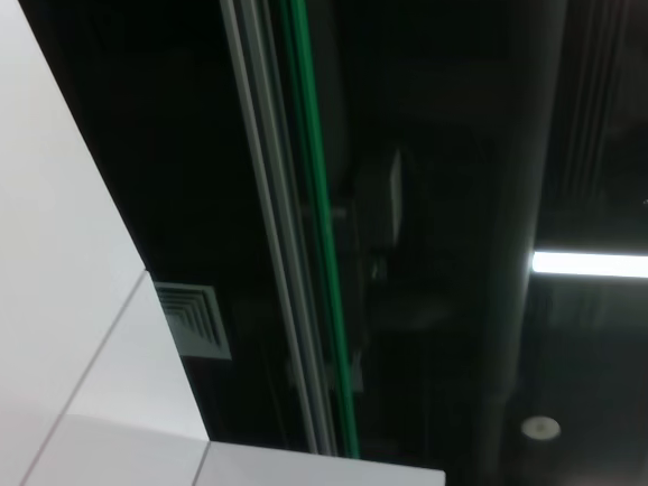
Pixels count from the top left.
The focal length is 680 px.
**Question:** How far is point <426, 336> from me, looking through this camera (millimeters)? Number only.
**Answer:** 3108

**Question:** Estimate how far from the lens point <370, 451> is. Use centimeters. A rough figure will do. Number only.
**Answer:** 393

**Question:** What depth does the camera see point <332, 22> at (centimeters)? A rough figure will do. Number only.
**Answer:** 212

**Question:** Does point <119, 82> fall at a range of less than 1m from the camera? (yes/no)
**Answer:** no

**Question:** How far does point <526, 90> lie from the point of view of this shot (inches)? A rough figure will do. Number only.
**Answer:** 86

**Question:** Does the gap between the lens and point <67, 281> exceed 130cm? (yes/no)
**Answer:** no

